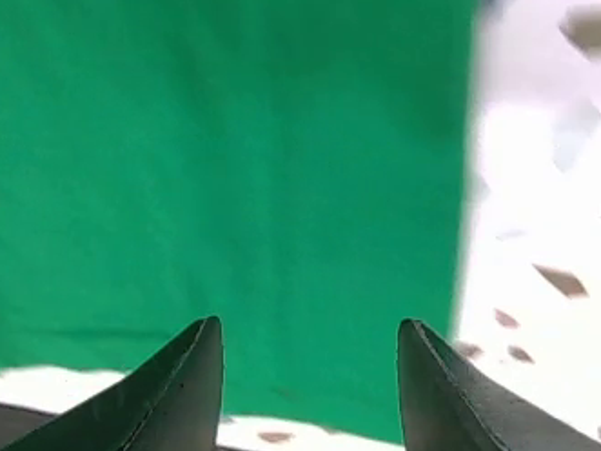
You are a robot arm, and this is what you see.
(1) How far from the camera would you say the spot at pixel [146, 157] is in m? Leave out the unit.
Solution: 0.211
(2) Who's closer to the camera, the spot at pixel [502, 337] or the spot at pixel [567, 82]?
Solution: spot at pixel [567, 82]
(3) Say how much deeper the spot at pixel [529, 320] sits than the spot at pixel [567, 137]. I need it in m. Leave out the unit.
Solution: 0.046
